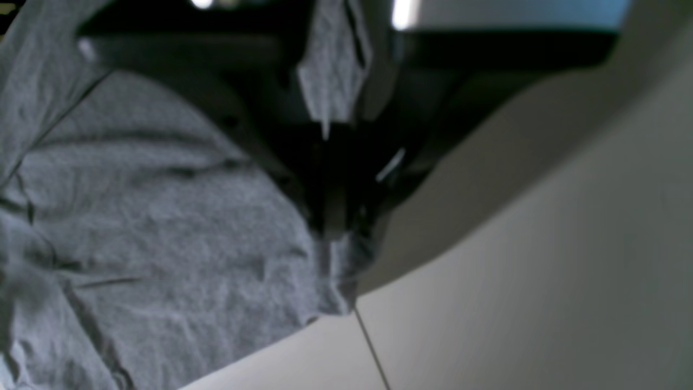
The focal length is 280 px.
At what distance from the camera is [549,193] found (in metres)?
0.141

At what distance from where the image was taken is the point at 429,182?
0.517 feet

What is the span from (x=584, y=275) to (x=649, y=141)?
68mm

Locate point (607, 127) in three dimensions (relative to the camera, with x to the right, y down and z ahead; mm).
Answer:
(119, -30, 132)

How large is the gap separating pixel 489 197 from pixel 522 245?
2.8 centimetres

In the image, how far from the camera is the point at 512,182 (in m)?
0.145

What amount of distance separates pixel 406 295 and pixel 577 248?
0.087 m

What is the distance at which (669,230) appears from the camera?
12.7 cm

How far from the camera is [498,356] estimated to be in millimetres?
154

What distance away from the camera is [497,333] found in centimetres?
15.3

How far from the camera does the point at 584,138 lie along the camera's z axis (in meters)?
0.135

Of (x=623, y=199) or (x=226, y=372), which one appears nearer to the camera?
(x=623, y=199)

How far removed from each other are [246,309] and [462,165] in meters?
0.166

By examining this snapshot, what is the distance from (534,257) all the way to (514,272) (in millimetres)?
13

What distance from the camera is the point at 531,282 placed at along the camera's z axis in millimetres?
146

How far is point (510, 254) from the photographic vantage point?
0.148 meters

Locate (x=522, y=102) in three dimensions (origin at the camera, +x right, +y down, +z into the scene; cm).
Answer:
(8.7, -4.5, 14.2)

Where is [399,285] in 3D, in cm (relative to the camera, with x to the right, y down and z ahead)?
(3.2, 5.5, 16.7)

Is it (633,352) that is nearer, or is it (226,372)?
(633,352)
